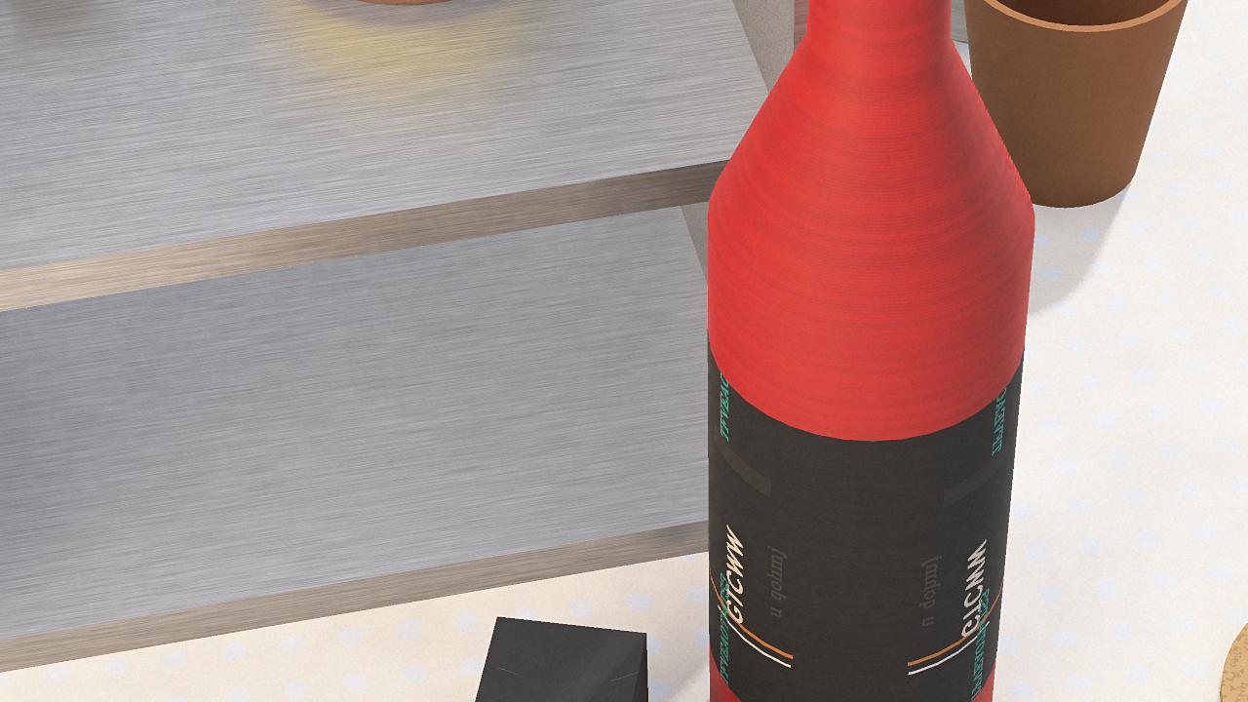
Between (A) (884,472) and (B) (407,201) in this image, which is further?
(B) (407,201)

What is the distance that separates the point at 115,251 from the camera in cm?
78.7

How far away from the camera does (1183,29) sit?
3.540 ft

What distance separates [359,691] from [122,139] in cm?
16.9

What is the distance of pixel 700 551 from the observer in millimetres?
906

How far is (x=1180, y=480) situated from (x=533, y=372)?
194 millimetres

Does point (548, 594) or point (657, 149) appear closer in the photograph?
point (657, 149)

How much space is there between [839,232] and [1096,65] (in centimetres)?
28.9

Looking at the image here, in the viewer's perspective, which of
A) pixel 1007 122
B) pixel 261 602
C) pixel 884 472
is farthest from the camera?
pixel 1007 122

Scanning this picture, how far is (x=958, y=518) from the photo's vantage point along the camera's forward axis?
29.72 inches

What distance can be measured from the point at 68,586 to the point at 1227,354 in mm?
356

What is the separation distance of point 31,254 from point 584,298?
227mm

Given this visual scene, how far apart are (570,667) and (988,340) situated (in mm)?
155

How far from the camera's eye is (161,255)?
0.789 m

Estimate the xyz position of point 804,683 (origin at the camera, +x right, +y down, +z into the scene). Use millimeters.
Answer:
(46, 84, 791)

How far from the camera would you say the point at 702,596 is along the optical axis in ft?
2.935

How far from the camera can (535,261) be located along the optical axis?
3.216ft

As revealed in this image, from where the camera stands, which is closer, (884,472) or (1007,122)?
(884,472)

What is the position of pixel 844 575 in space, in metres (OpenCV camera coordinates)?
(0.053, 0.054, 0.759)

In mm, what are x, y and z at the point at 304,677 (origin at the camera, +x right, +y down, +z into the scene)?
(-89, 91, 876)

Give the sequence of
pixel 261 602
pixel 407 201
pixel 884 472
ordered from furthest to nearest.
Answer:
1. pixel 261 602
2. pixel 407 201
3. pixel 884 472

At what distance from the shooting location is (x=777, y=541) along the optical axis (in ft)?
2.496

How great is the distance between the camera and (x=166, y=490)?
911mm
